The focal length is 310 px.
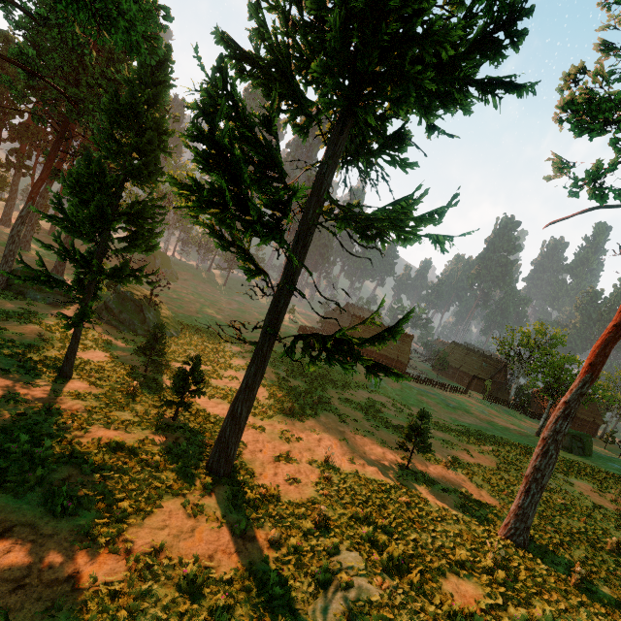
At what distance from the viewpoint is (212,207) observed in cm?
700

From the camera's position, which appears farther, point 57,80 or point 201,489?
point 57,80

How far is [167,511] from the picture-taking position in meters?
9.20

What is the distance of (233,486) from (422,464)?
13.2 metres

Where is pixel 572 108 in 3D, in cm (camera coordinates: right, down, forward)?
(946, -729, 1119)

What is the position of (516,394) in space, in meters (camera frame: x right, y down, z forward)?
(43.54, 17.72, 65.56)

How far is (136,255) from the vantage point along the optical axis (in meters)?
66.1

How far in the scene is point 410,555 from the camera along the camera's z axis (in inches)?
416

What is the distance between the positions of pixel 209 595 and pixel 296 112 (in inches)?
574

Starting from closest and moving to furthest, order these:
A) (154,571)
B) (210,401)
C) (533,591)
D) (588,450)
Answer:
(154,571) < (533,591) < (210,401) < (588,450)

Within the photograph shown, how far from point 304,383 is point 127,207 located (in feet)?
68.3

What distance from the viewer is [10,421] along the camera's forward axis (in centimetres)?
1065

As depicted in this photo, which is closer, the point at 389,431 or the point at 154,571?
the point at 154,571

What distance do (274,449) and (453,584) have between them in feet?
30.2

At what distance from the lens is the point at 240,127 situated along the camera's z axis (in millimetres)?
9250

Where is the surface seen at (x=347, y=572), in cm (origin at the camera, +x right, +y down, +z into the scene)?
(104, 731, 865)

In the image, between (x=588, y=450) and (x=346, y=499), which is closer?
(x=346, y=499)

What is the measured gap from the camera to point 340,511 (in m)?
12.2

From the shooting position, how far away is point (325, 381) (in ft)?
108

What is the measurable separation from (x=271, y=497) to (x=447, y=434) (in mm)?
21723

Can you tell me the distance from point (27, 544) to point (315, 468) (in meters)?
11.2

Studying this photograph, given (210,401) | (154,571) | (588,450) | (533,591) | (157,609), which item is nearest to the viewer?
(157,609)

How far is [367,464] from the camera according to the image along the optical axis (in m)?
17.3
